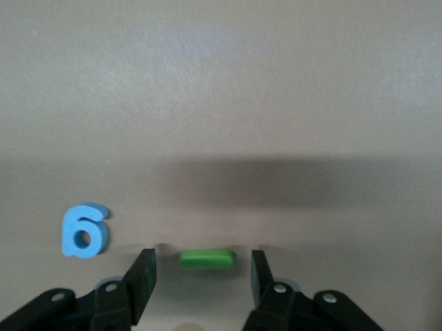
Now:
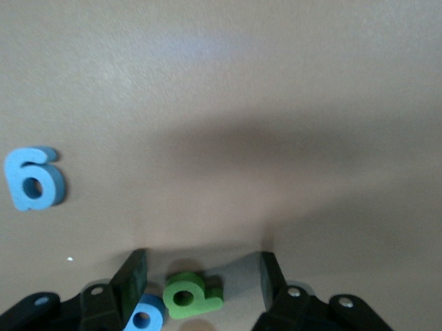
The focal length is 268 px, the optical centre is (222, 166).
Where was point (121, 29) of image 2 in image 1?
[190, 129]
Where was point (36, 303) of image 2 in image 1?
on the gripper
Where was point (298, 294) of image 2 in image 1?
on the gripper
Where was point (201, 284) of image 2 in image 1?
out of view
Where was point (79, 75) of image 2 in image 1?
[145, 155]
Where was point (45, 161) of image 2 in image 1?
[99, 220]
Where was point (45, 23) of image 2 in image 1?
[130, 111]
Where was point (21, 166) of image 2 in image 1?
[78, 220]
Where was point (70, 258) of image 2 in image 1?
hidden
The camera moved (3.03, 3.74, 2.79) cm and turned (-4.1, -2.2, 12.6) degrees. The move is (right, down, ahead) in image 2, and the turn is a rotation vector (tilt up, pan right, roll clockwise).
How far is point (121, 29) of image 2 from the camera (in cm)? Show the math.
Same point in image 1: (190, 129)
Lens distortion: small
With the camera's turn undone = (190, 129) rotated by (4.1, 2.2, -12.6) degrees = (191, 116)
Shift in y = 116 - 29 = 87 px
Pixels from centre = 116 - 166 = -50 px
Depth = (focal length * move down - pixels from centre * move ahead) / shift = (268 * 3.74 - (-50) * 2.79) / 87 = (1002.32 - (-139.5)) / 87 = 1141.82 / 87 = 13.1 cm
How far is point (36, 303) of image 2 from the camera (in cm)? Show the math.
Same point in image 1: it moves with the camera, so can't triangulate
Estimated depth ~ 10.2 cm
